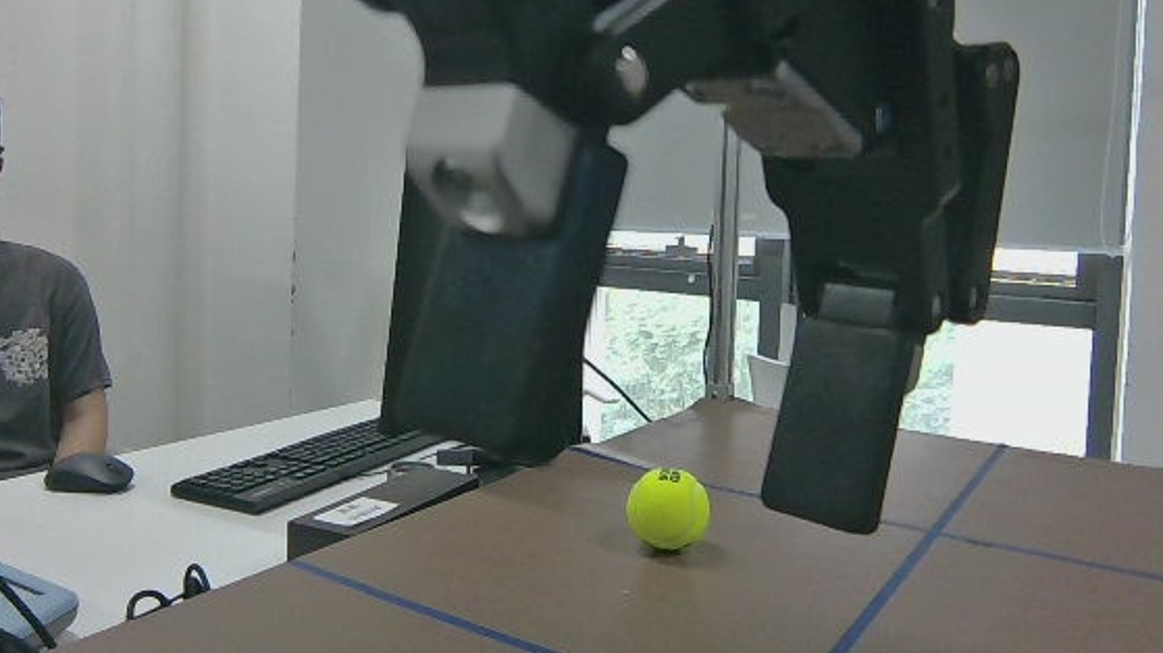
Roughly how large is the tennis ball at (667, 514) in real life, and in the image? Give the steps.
Real span: about 6.4 cm
Opposite edges: (667, 468), (667, 550)
Span in pixels = 550 - 468 = 82 px
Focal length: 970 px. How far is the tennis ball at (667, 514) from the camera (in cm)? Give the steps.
Distance from the camera = focal length * real span / span in pixels = 970 * 6.4 / 82 = 75.7 cm
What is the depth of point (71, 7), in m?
2.48
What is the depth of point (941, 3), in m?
0.17
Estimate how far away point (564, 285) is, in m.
0.11
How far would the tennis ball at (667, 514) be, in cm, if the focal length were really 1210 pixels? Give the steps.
Distance from the camera = focal length * real span / span in pixels = 1210 * 6.4 / 82 = 94.4 cm
